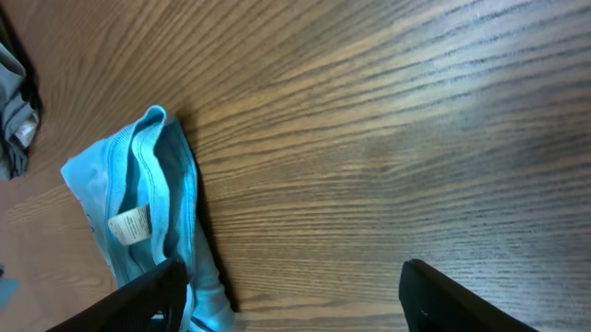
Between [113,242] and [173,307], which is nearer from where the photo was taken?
[173,307]

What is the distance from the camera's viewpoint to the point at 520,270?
15.0 centimetres

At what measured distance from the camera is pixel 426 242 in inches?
6.81

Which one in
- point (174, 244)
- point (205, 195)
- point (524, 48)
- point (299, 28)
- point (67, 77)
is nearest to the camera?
point (524, 48)

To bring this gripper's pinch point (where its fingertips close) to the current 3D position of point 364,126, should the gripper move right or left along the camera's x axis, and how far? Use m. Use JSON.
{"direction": "right", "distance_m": 0.042}

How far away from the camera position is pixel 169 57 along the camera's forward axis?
10.12 inches

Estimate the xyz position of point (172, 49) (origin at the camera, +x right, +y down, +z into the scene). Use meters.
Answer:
(-0.103, -0.098, 0.253)

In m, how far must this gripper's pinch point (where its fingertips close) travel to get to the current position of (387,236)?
0.108

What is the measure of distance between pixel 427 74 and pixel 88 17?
0.346 meters

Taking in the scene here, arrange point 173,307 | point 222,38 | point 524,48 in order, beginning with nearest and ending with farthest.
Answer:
point 173,307
point 524,48
point 222,38

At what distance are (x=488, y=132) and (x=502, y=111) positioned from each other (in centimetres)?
1.1

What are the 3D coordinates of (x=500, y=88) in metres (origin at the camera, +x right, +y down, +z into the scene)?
(0.096, -0.035, 0.137)

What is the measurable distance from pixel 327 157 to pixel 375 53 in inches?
2.69

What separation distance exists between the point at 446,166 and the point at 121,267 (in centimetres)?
27.7

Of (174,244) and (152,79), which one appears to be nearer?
(174,244)

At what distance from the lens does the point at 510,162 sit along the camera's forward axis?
142 millimetres

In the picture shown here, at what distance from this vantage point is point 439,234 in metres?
0.168

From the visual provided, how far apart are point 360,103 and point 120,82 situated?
261 mm

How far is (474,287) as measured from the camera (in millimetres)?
164

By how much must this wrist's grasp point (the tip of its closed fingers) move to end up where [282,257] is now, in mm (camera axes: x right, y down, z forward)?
(-8, 40, 145)

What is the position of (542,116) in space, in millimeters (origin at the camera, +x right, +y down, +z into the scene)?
(110, -21, 131)

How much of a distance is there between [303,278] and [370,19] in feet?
0.608

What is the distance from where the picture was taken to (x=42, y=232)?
0.588 m

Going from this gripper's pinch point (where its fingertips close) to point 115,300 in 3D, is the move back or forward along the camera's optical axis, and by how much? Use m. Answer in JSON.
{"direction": "back", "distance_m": 0.030}

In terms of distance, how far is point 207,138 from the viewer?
0.254 metres

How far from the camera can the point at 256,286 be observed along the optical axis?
266mm

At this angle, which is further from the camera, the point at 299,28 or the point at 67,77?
the point at 67,77
